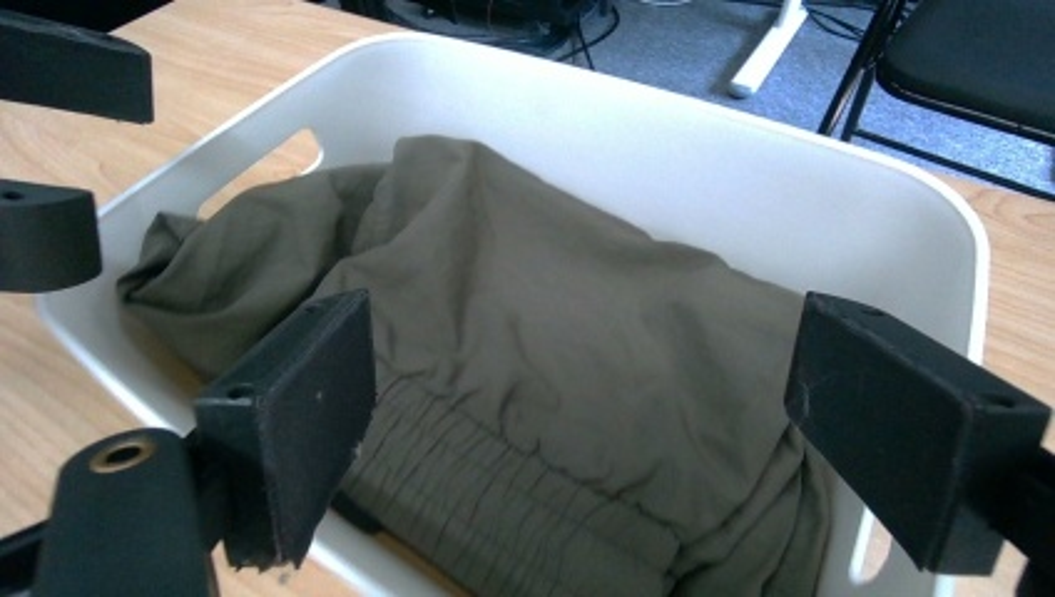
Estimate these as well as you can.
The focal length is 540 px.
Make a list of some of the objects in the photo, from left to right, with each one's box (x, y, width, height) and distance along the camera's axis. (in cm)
white plastic basket: [40, 35, 948, 562]; 22.0 cm
olive green cloth: [119, 137, 710, 458]; 21.5 cm
black folding chair: [819, 0, 236, 199]; 67.6 cm

